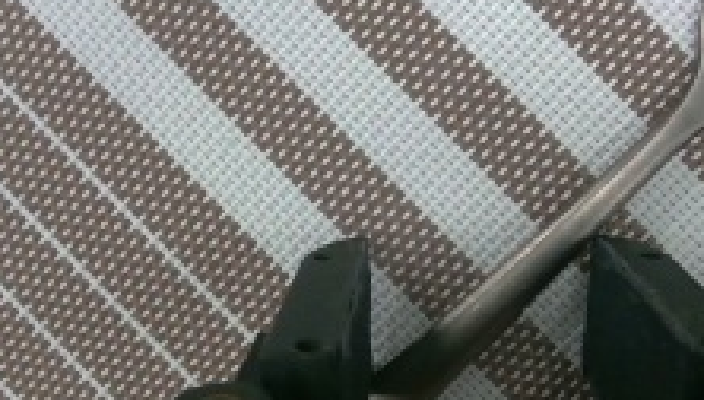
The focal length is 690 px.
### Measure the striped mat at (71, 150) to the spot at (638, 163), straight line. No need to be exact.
I get 9 cm.

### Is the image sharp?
No, it is slightly blurry and low in resolution.

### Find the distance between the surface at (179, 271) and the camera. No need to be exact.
Close to 12 cm.

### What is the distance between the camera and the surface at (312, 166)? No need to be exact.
11 cm.

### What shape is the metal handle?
long and thin

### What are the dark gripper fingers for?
grasping objects

